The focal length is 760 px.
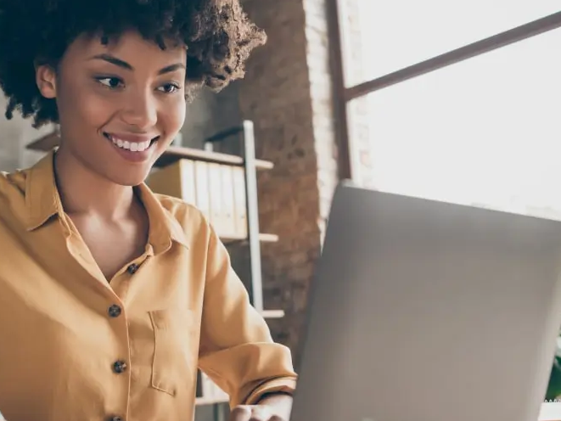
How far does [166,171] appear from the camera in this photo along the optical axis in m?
3.30

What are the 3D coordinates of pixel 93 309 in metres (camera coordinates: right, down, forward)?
(-0.25, 0.13, 1.04)

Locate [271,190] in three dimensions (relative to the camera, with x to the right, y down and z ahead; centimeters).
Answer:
(-5, -11, 404)

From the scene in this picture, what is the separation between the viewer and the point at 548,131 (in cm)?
330

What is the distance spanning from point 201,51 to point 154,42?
20 cm

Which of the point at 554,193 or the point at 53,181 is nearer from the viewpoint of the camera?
the point at 53,181

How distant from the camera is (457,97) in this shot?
3625 millimetres

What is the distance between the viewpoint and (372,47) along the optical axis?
4.06 m

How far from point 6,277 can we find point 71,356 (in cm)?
14

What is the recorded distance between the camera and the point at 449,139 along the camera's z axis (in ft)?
12.0

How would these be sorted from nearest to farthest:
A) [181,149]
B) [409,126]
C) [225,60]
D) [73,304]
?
[73,304] → [225,60] → [181,149] → [409,126]

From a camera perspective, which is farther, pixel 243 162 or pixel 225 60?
pixel 243 162

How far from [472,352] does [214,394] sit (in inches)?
110

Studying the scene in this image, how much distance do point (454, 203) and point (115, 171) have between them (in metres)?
0.69

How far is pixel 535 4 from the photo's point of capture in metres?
3.37

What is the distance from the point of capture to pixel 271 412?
89 cm

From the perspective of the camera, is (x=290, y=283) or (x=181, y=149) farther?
(x=290, y=283)

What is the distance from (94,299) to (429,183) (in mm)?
2853

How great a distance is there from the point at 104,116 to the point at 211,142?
2.87 metres

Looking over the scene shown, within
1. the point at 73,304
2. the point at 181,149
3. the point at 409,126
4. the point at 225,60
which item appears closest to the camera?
the point at 73,304

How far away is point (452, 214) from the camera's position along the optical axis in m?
0.56

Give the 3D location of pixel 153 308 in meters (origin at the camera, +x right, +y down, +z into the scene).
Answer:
(-0.18, 0.14, 1.09)

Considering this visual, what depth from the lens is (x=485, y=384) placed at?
1.94ft
